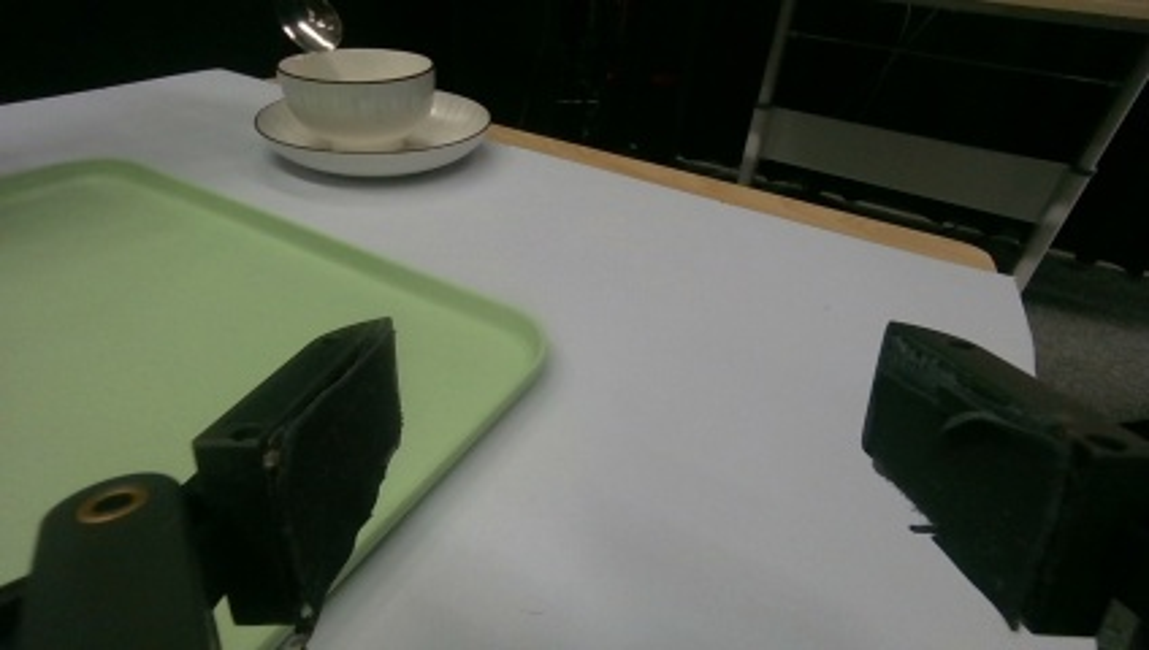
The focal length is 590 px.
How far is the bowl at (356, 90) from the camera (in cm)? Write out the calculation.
Actual size: about 10.1 cm
Opposite edges: (285, 100), (432, 100)
Apparent size = 432 - 285 = 147 px
Depth = focal length * actual size / apparent size = 590 * 10.1 / 147 = 40.5 cm
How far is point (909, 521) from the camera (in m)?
0.219
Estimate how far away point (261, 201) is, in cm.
39.3
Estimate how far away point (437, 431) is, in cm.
23.5
